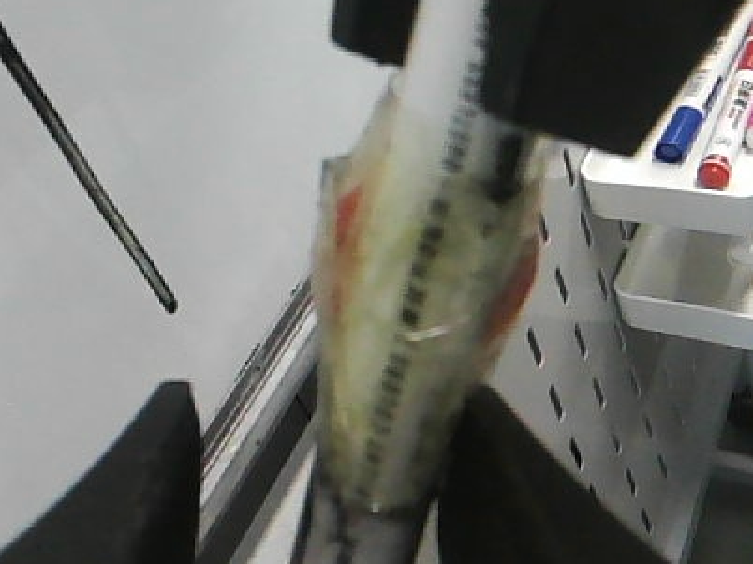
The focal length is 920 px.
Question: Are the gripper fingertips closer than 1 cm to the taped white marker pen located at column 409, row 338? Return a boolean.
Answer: False

